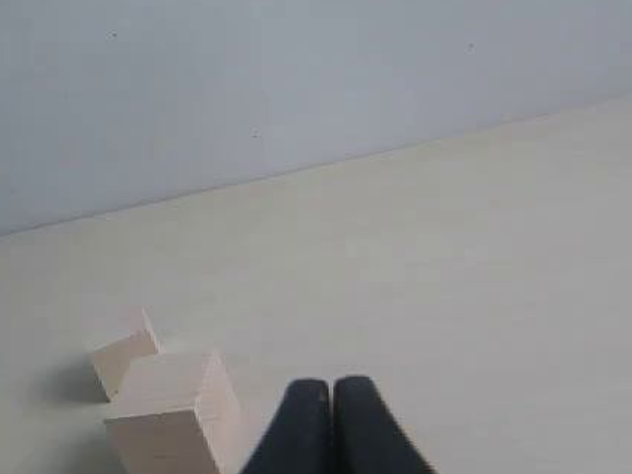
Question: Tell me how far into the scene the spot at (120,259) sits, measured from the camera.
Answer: Roughly 62.3 centimeters.

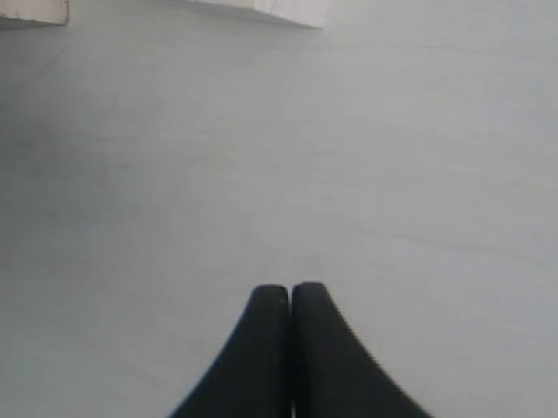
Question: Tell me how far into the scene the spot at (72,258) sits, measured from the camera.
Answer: Roughly 25.8 centimeters.

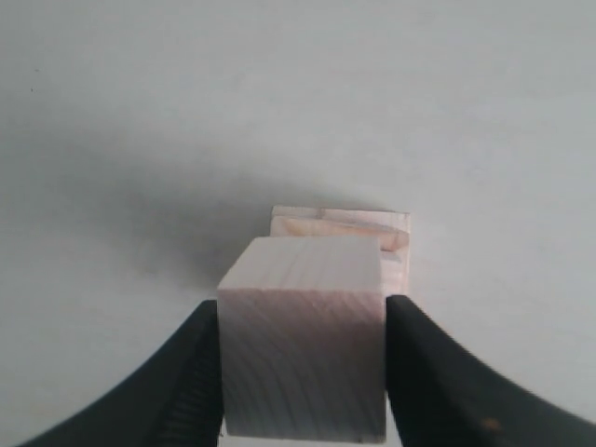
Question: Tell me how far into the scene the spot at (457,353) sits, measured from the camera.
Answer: Roughly 8.7 centimeters.

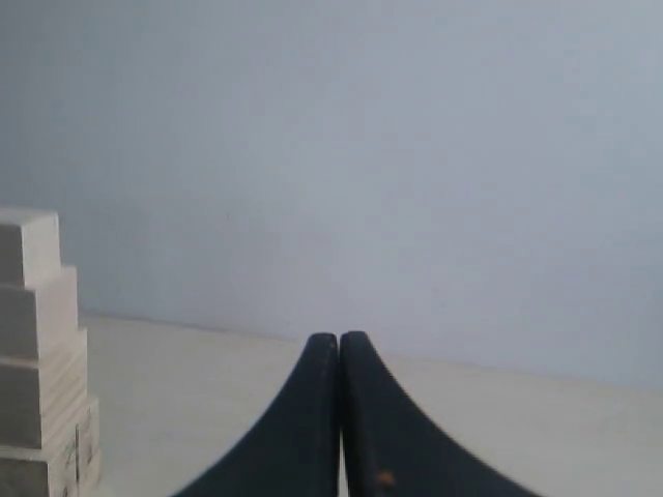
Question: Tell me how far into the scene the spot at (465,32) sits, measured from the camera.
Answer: Roughly 61.4 centimeters.

